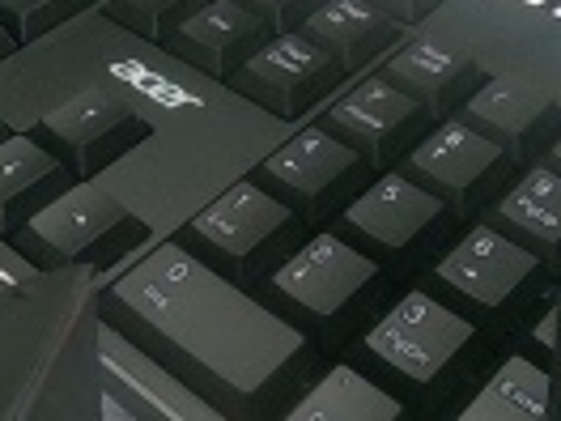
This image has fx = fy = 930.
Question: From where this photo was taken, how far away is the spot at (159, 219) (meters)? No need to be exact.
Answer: Somewhere near 0.17 m.

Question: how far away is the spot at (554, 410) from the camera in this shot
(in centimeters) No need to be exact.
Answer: Roughly 10 cm from the viewpoint.

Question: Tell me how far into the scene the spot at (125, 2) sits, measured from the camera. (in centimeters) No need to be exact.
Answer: It's roughly 21 cm from the lens.

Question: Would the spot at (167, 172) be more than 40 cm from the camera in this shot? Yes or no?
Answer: no

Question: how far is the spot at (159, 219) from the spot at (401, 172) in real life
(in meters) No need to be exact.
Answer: I'd say 0.05 m.

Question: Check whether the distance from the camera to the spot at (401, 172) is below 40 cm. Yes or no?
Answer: yes

